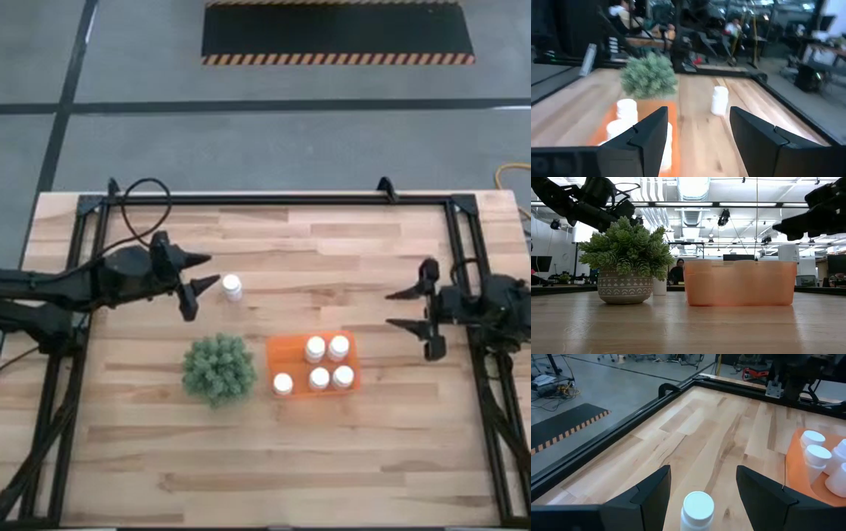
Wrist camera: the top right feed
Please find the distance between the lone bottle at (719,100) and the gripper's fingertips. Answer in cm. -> Close to 33.3 centimetres.
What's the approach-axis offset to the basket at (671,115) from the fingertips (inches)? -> 7.6 inches forward.
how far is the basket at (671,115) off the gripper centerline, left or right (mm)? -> Estimate: 43 millimetres left.
